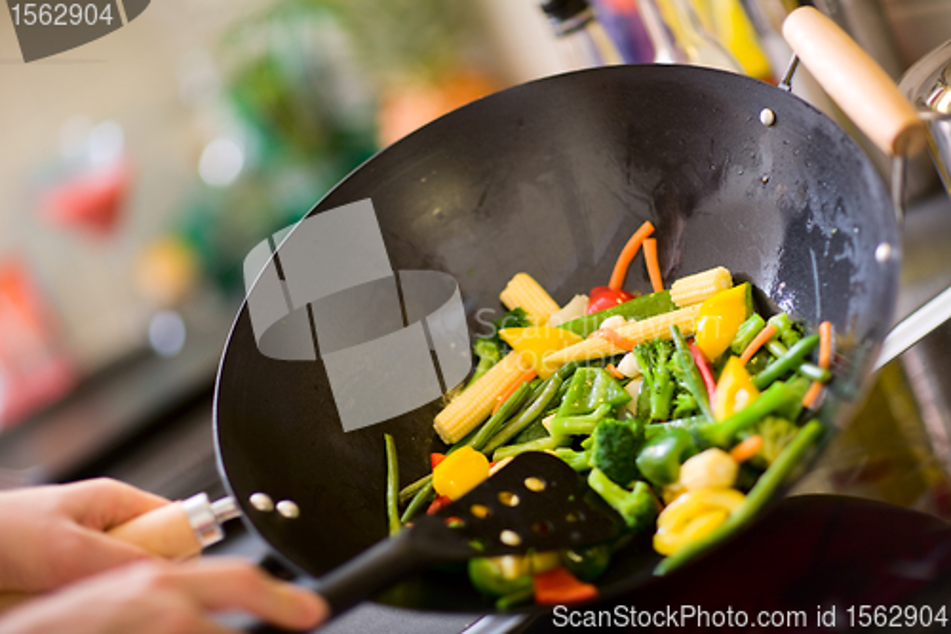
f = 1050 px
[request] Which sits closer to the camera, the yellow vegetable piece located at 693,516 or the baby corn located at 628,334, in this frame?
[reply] That's the yellow vegetable piece.
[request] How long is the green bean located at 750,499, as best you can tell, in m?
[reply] It's about 0.080 metres long.
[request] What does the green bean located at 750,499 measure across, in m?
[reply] 0.007 metres
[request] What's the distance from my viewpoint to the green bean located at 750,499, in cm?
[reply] Its depth is about 38.1 centimetres.
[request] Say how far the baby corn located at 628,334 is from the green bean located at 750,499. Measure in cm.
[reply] ~13.8 centimetres
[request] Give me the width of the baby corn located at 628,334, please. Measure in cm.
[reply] 1.3 centimetres, roughly.
